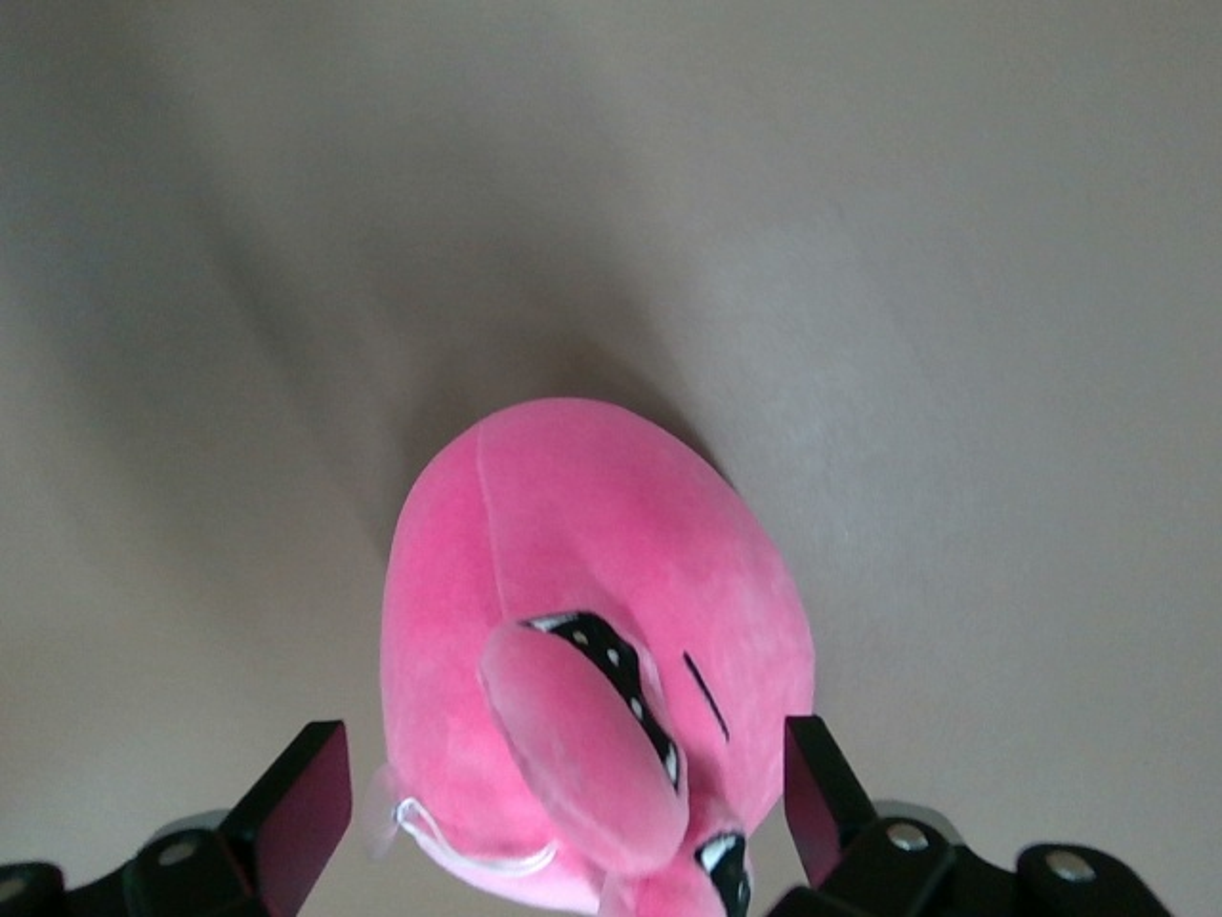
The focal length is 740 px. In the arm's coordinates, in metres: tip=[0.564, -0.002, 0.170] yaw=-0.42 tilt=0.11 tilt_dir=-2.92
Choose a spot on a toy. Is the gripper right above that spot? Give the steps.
Toy: pixel (592, 650)
Going straight down, the gripper lands at: (567, 730)
Gap right in the image ≈ 0.005 m
Gap up in the image ≈ 0.014 m
Image right, in the arm's axes = (cos(yaw), sin(yaw)) = (cos(-0.42), sin(-0.42)) = (0.913, -0.408)
Image up, in the arm's axes = (-sin(yaw), cos(yaw)) = (0.408, 0.913)
Move = gap right * image right + gap up * image up = 0.005 * (0.913, -0.408) + 0.014 * (0.408, 0.913) = (0.010, 0.011) m
New position = tip + move = (0.564, -0.002) + (0.010, 0.011) = (0.574, 0.009) m
Distance to move = sqrt(0.010^2 + 0.011^2) = 0.015 m
Lined up (within 0.02 m)? 0.015 < 0.02, so yes
